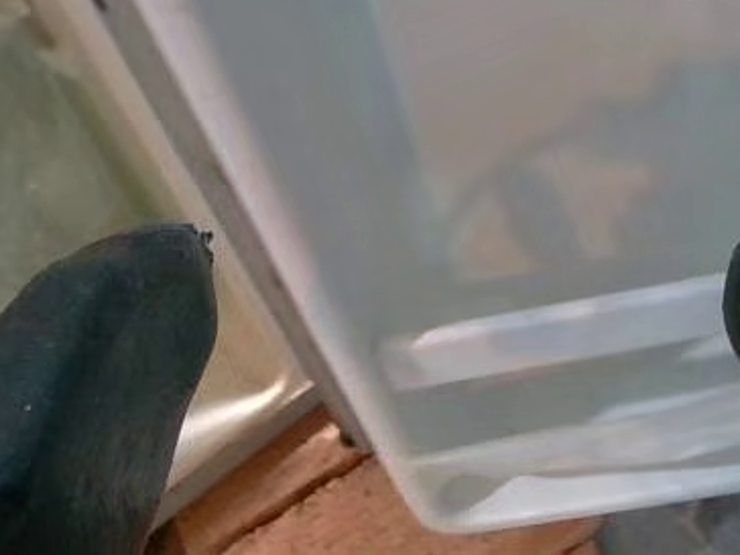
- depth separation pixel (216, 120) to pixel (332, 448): 31.3 cm
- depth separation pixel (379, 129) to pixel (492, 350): 3.8 cm
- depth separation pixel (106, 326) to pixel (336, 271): 16.6 cm
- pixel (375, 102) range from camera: 23.3 cm
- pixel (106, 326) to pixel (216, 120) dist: 12.8 cm
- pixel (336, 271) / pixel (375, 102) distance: 5.0 cm
